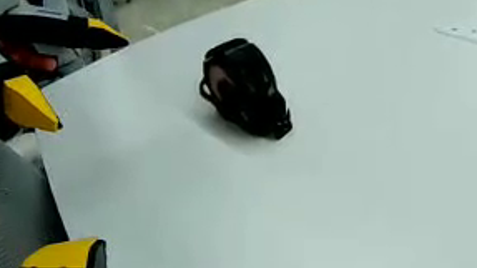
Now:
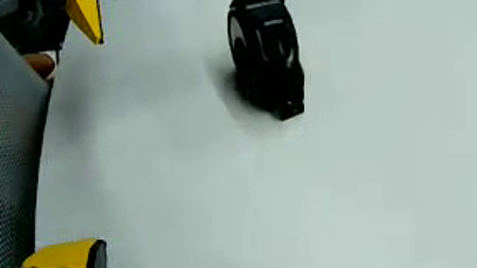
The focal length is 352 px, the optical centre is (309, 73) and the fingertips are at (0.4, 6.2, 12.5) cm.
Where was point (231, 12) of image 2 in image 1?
[209, 61]
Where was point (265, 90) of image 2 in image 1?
[256, 118]
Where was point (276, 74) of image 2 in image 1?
[261, 103]
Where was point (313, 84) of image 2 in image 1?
[288, 106]
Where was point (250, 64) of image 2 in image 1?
[236, 99]
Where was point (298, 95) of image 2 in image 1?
[284, 116]
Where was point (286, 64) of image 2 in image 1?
[268, 92]
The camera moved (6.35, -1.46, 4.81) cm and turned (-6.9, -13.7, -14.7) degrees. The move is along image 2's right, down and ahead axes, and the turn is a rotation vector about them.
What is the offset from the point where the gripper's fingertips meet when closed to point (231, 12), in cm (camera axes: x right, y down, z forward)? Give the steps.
Same point in image 1: (209, 61)
Lens distortion: small
Without the rotation = (209, 61) rotated by (6.9, 13.7, 14.7) degrees = (306, 6)
Disparity in x = 306 - 231 = 75 px
Pixels from centre = 306 - 309 = -3 px
Depth = (focal length * move right - pixels from centre * move ahead) / disparity = (352 * 6.35 - (-3) * 4.81) / 75 = (2235.2 - (-14.43)) / 75 = 2249.63 / 75 = 30.0 cm
Right of the camera: about -6.8 cm
Down from the camera: about -5.3 cm
From the fingertips = (right, down, depth) - fingertips = (-6.8, -5.3, 30.0) - (0.4, 6.2, 12.5) = (-7.2, -11.5, 17.5) cm
Is that point where the fingertips would close? no
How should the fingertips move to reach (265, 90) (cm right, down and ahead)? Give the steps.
Same point in image 1: (256, 118)
Lens distortion: small
Without the rotation = (256, 118) rotated by (6.9, 13.7, 14.7) degrees = (336, 71)
Disparity in x = 336 - 265 = 71 px
Pixels from centre = 336 - 309 = 27 px
Depth = (focal length * move right - pixels from centre * move ahead) / disparity = (352 * 6.35 - 27 * 4.81) / 71 = (2235.2 - 129.87) / 71 = 2105.33 / 71 = 29.7 cm
Right of the camera = (x - centre x) * depth / focal length = (265 - 309) * 29.7 / 352 = -3.7 cm
Down from the camera = (y - centre y) * depth / focal length = (90 - 73) * 29.7 / 352 = 1.4 cm
From the fingertips = (right, down, depth) - fingertips = (-3.7, 1.4, 29.7) - (0.4, 6.2, 12.5) = (-4.1, -4.8, 17.2) cm
Is that point where the fingertips would close? no
